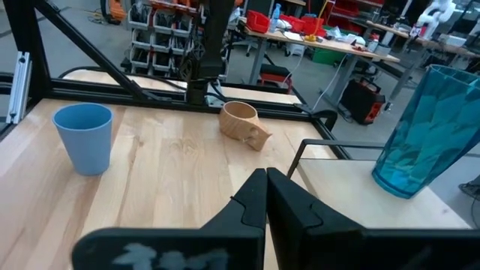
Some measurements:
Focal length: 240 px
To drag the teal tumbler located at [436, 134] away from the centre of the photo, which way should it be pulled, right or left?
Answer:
Right
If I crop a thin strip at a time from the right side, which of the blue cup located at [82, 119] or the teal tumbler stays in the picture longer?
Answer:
The blue cup
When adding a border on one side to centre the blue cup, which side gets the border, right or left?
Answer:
Left
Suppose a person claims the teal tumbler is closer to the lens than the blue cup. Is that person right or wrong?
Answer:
Right
